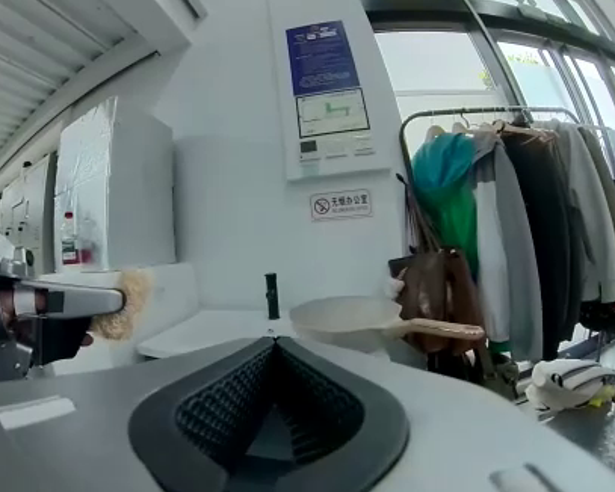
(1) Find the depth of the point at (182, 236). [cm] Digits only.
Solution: 99.4
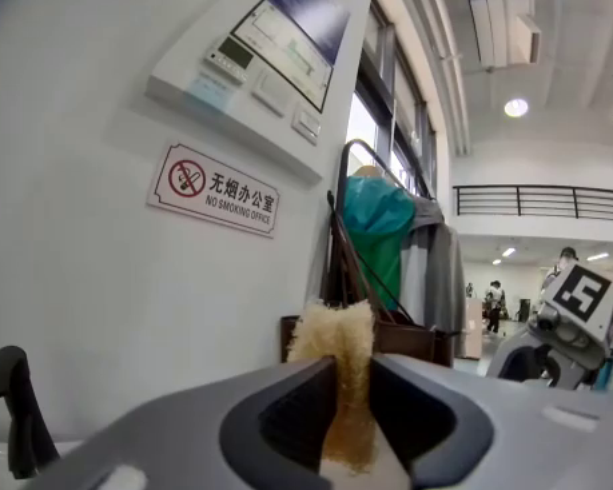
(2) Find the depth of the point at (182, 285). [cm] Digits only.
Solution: 32.4
